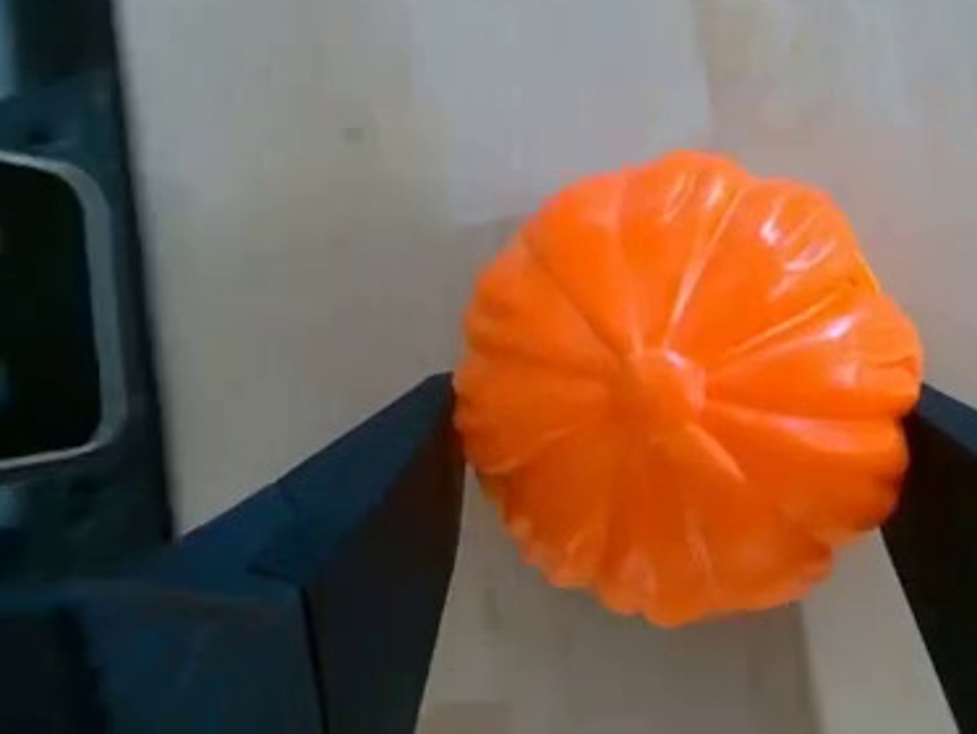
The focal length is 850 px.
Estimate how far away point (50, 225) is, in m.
0.118
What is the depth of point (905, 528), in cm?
9.5
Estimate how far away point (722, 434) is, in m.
0.087
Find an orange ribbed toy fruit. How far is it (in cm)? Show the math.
Position in the image: (685, 424)
Opposite edges: (562, 189), (809, 589)
Apparent size = √((809 - 562)² + (589 - 189)²) = 470 px
True size ≈ 5.2 cm
Distance = focal length × true size / apparent size = 850 × 5.2 / 470 = 9.4 cm
